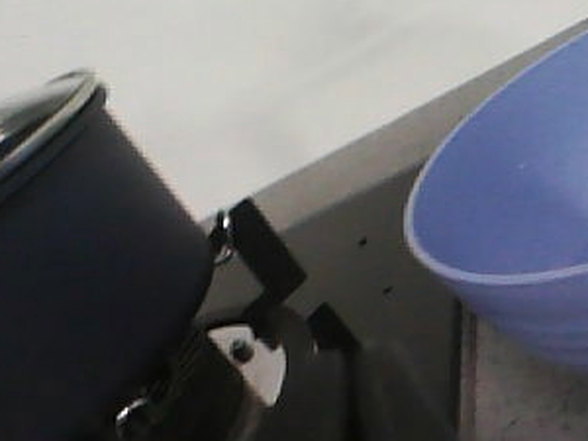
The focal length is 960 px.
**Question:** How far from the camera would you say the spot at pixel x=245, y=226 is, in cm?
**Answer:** Depth: 42.4 centimetres.

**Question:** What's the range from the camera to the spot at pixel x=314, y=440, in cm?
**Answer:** Roughly 9.0 centimetres from the viewpoint.

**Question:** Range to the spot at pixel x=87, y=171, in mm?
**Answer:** It's about 328 millimetres away.

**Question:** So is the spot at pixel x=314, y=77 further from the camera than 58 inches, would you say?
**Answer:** no

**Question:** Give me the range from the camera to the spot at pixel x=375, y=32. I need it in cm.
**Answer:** Looks like 58.8 centimetres.

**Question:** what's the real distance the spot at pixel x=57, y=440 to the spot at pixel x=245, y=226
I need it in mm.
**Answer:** I get 136 millimetres.

